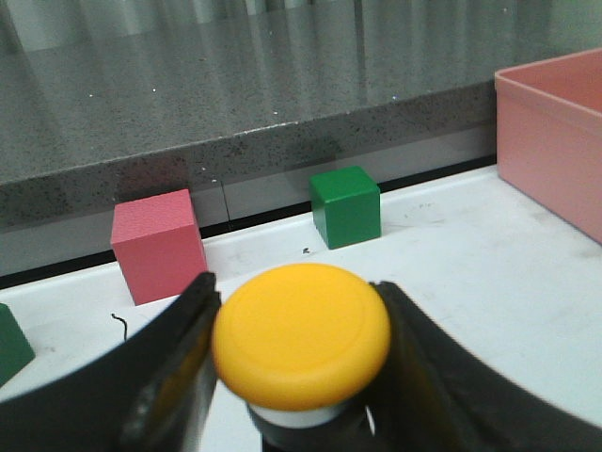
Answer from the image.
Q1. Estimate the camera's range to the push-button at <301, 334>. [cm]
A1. 9.1 cm.

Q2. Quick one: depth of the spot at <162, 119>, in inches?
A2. 17.7 in.

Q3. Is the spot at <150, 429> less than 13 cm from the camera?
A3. Yes.

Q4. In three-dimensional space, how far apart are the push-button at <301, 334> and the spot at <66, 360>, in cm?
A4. 29.1 cm.

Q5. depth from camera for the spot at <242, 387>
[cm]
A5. 8.5 cm.

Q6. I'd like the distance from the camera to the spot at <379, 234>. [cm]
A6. 40.1 cm.

